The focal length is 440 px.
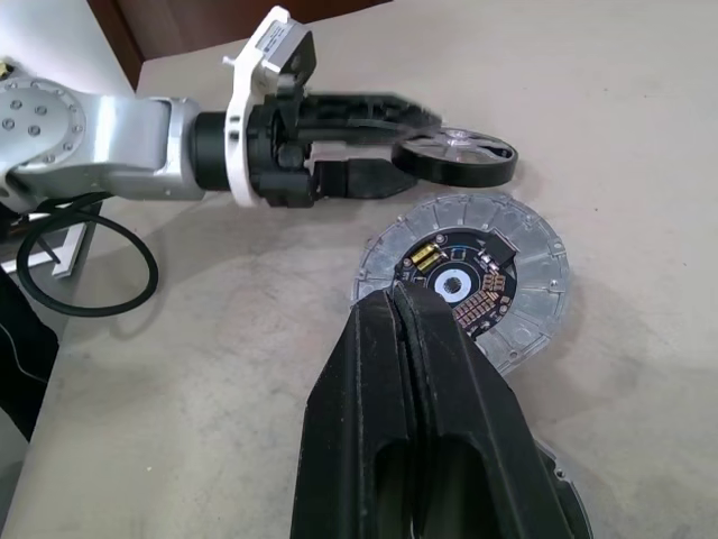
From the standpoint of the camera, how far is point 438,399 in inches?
2.38

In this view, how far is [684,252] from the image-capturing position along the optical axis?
220 mm

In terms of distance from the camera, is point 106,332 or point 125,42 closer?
point 106,332

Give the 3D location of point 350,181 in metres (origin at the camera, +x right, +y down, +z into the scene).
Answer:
(-0.002, -0.057, 0.290)

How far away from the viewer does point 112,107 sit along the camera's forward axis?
0.23 m

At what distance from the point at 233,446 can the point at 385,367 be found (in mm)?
165

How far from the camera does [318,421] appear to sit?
6.2 cm

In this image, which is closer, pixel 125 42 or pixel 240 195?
pixel 240 195

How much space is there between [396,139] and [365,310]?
0.18m

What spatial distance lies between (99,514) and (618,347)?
0.799ft

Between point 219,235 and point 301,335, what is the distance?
0.355ft

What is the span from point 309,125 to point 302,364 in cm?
12.6

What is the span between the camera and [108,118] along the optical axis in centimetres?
23.1

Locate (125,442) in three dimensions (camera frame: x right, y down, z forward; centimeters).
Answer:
(-11.2, 8.6, 21.6)

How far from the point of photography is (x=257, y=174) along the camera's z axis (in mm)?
242

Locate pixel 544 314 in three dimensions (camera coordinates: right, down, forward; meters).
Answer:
(0.078, 0.019, 0.180)

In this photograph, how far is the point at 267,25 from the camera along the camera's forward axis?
0.25 meters

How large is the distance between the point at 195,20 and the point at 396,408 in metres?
0.97

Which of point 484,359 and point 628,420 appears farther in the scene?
point 628,420

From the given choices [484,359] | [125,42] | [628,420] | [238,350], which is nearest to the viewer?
[484,359]

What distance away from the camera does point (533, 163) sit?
287 mm

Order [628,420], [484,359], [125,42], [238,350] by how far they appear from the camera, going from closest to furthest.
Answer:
[484,359] < [628,420] < [238,350] < [125,42]

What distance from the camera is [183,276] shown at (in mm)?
283
